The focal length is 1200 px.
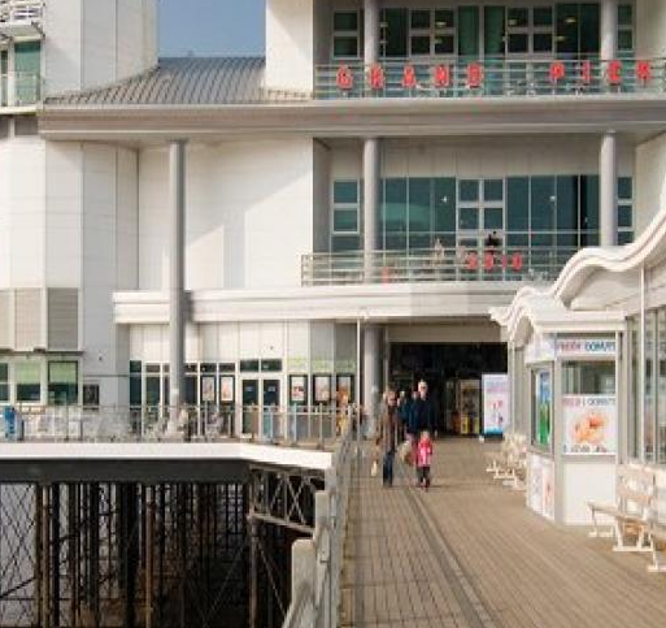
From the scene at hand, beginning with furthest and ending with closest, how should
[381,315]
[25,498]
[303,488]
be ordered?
[25,498] → [381,315] → [303,488]

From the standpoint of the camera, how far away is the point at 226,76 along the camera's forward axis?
37978 millimetres

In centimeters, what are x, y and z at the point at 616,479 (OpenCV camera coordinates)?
(359, 210, 1500)

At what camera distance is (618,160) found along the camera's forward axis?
1381 inches

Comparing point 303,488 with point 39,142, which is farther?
point 39,142

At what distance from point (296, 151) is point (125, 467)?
16058mm

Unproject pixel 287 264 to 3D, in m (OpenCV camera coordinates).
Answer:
(-1.32, -1.45, 35.40)

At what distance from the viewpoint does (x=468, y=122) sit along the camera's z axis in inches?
1334

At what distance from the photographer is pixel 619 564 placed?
11.7 metres

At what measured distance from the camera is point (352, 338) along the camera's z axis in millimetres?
34073

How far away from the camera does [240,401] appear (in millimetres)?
34452

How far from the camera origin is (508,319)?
23927 mm

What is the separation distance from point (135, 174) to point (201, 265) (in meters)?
3.44

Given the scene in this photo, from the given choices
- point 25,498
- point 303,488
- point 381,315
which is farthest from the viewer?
point 25,498

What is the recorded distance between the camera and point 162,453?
70.0ft

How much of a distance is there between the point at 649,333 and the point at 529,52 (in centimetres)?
2338

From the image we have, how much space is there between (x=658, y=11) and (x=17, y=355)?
2146cm

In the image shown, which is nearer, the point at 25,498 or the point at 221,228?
the point at 221,228

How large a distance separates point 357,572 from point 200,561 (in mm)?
17938

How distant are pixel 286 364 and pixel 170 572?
6.36 m

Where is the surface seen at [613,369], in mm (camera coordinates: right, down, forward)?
(3703, 740, 15591)

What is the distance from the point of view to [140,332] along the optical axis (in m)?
36.1
